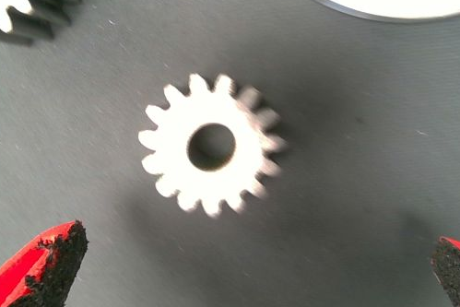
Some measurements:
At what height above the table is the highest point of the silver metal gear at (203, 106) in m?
approx. 0.023 m

